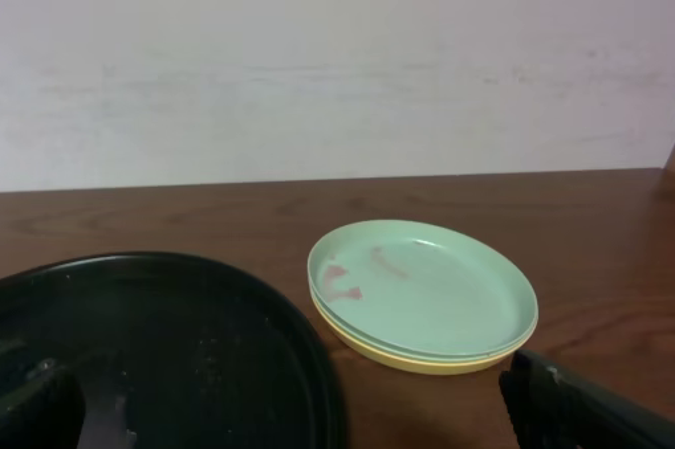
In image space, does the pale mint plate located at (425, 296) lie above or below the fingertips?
Above.
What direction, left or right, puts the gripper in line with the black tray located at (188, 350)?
left
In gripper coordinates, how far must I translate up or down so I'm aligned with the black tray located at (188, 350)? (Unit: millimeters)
down: 148
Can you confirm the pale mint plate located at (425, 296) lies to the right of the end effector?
Yes.
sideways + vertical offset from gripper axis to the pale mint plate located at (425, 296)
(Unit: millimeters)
right: 124 / down: 132
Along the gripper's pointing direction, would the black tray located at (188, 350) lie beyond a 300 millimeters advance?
No.
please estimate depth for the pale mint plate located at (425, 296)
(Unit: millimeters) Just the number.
375
